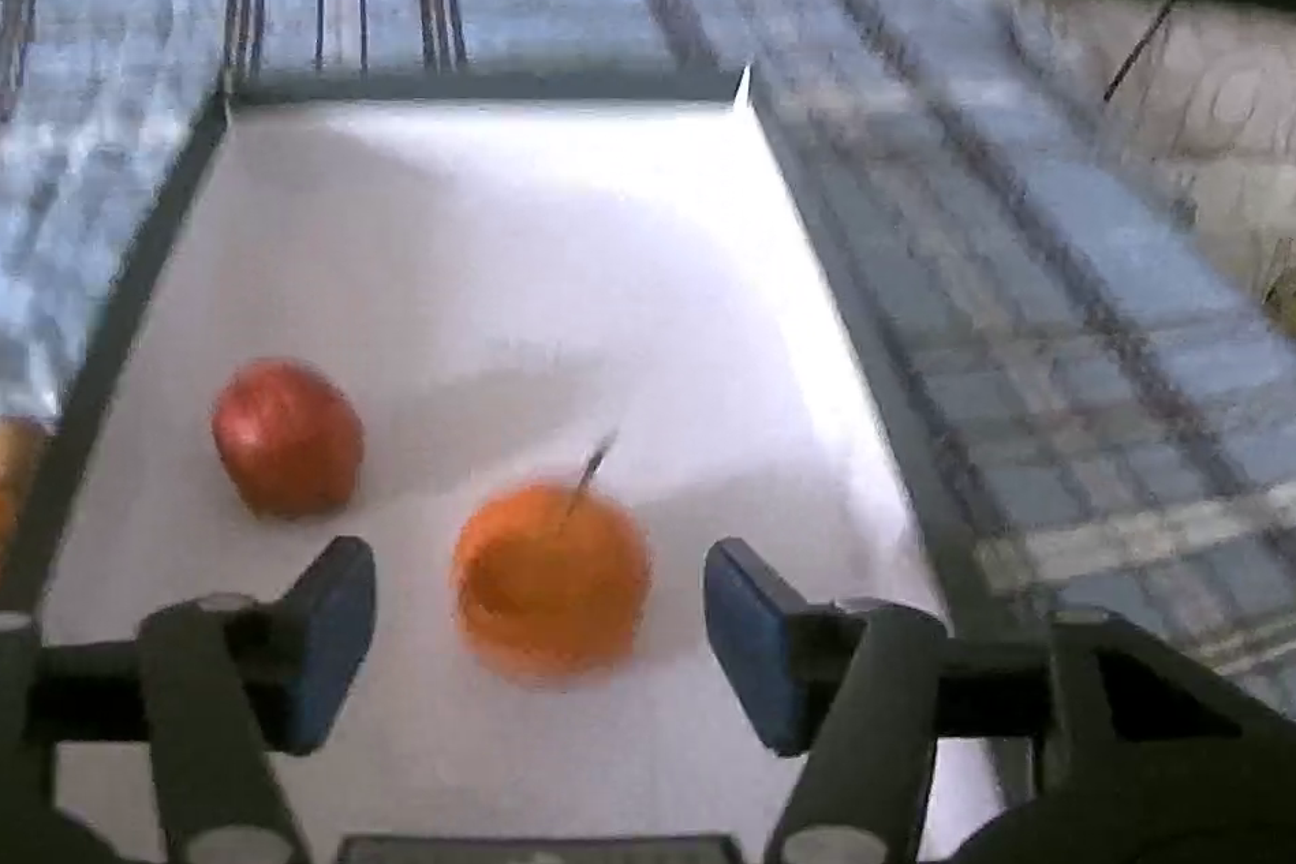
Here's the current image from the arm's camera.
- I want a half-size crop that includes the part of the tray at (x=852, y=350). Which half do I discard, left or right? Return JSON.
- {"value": "left"}
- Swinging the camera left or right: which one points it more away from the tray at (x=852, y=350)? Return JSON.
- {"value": "left"}
